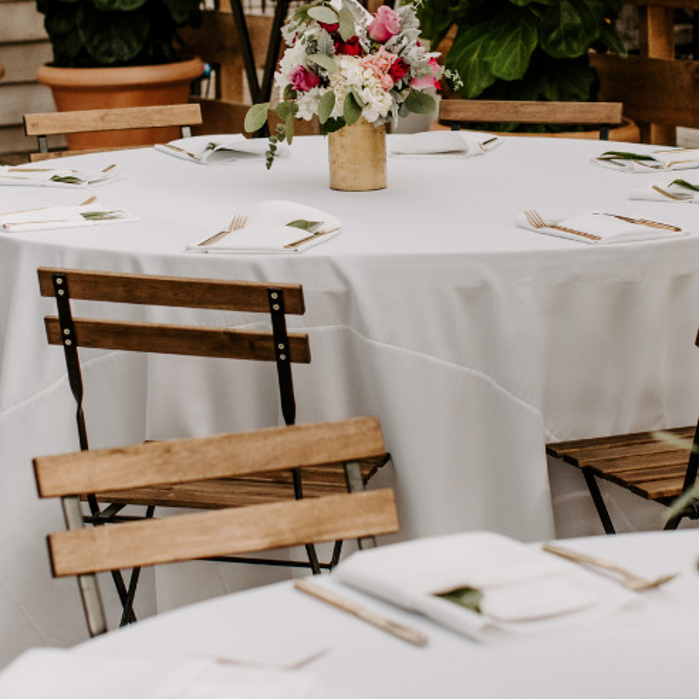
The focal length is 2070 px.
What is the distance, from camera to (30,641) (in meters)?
4.21

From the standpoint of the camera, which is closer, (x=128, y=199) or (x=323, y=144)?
(x=128, y=199)

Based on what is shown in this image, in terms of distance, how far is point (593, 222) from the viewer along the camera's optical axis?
439 centimetres

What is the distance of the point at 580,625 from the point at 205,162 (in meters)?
3.31

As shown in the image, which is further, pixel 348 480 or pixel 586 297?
pixel 586 297

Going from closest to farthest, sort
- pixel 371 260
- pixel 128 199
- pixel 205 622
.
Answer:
pixel 205 622 < pixel 371 260 < pixel 128 199

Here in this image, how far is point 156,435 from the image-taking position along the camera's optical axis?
4.21 m

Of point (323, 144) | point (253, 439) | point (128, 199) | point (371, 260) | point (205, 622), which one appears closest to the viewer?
point (205, 622)

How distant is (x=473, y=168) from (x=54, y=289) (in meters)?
1.70

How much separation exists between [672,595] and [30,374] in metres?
2.14

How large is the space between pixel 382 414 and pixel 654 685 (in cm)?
205

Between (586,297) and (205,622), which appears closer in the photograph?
(205,622)

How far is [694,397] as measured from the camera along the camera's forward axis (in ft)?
14.5

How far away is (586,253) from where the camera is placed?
419 centimetres

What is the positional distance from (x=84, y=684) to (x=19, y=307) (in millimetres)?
2252

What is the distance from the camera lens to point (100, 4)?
9485mm

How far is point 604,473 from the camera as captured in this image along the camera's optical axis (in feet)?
13.3

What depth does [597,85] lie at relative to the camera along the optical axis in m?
7.62

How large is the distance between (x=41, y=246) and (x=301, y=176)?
1037 mm

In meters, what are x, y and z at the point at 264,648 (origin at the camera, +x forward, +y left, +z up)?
(2.24, 0.09, -0.33)

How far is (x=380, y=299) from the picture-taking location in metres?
4.11

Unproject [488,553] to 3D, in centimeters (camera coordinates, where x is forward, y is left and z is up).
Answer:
(249, -17, -25)

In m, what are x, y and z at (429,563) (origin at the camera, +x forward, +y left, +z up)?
(2.44, -0.10, -0.25)
